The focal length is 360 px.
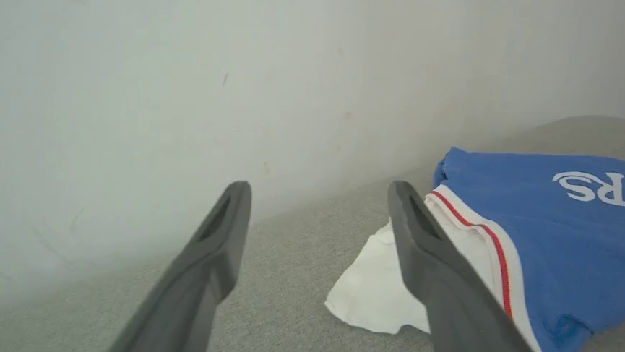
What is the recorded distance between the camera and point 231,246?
0.287ft

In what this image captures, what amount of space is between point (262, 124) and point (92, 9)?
208mm

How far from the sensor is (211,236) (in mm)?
87

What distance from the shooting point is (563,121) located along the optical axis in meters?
0.515

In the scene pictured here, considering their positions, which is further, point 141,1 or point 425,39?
point 425,39

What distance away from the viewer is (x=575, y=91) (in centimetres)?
65.2

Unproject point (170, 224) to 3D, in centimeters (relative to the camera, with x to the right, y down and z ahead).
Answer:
(-18.0, 6.1, 47.2)

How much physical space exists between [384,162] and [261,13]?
11.33 inches

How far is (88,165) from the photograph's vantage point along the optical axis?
39.8 centimetres

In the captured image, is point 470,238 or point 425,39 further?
point 425,39

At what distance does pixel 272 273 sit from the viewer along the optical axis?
299mm

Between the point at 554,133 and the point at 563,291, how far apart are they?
341 millimetres

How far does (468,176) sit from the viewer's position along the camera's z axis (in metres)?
0.327

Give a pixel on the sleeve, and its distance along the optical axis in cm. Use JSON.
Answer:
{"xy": [370, 295], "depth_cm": 26.5}

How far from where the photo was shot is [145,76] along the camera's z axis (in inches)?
14.60

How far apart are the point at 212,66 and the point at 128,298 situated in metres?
0.238

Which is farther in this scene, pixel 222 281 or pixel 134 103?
pixel 134 103

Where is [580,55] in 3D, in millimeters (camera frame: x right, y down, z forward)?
(493, -220, 605)
